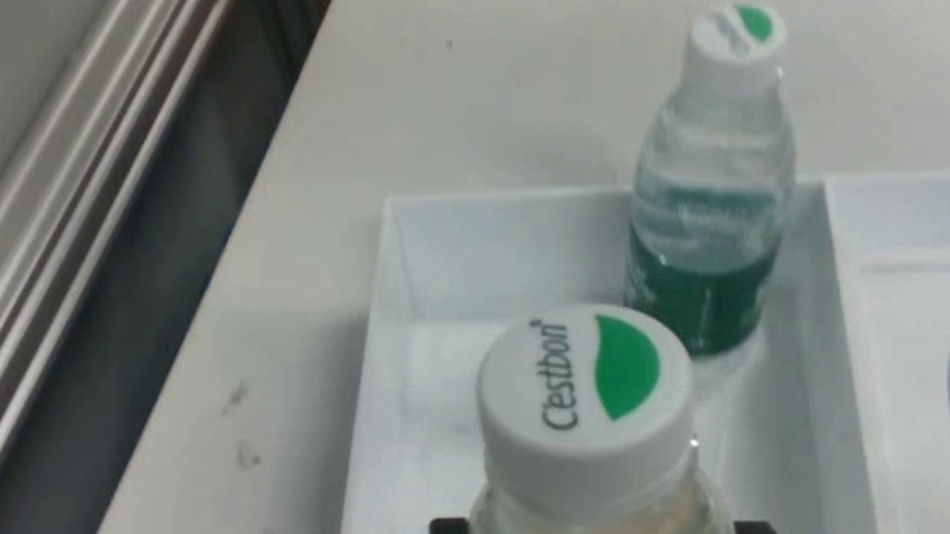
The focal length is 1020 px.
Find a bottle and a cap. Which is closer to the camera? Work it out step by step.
Bottle: pixel (713, 183), depth ~ 37.8 cm
Cap: pixel (737, 41), depth ~ 34.2 cm
Comparison: 34.2 < 37.8
Answer: cap
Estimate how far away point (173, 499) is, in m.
0.499
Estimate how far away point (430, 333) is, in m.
0.528
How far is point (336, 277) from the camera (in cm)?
56.1
